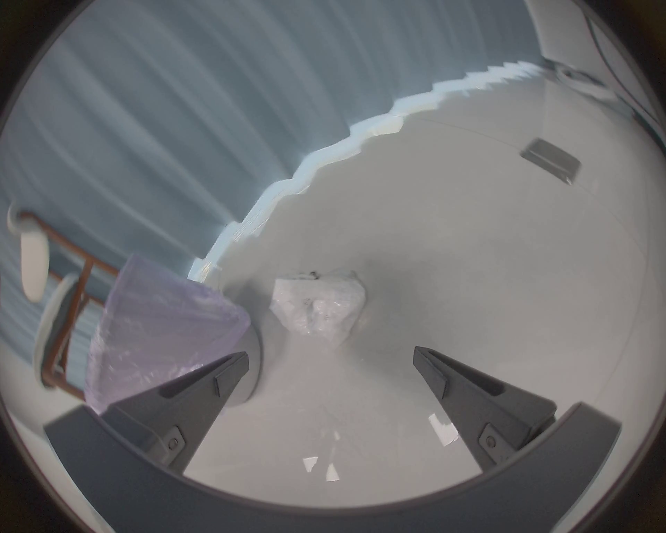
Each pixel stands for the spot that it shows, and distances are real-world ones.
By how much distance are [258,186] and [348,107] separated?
382 millimetres

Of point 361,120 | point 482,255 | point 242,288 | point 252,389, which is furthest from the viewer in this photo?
point 361,120

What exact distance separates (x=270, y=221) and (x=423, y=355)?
0.484m

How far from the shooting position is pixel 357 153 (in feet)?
1.425

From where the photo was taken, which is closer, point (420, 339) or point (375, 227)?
point (420, 339)

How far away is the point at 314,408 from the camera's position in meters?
0.194

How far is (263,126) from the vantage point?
1.295 feet

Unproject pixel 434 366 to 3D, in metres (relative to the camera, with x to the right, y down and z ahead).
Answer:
(0.048, 0.046, 0.070)

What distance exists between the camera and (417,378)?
16.3cm

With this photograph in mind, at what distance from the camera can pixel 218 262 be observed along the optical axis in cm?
53.5

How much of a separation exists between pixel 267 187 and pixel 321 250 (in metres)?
0.411

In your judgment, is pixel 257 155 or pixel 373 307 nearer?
pixel 373 307

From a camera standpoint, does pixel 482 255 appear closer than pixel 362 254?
Yes

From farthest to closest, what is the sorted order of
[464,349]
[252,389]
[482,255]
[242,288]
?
[242,288], [252,389], [482,255], [464,349]

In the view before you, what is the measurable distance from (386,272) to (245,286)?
1.066 ft

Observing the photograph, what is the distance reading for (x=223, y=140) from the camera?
0.411 m

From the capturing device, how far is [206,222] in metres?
0.538

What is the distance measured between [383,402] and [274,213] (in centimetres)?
49.1

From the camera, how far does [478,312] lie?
0.160 metres

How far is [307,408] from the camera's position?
19.9cm

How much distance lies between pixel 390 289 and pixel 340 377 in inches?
5.12

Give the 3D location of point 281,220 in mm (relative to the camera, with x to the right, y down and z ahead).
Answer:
(-129, -118, 443)

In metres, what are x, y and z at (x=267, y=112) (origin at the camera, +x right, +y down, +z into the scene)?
(-0.182, -0.434, 0.392)
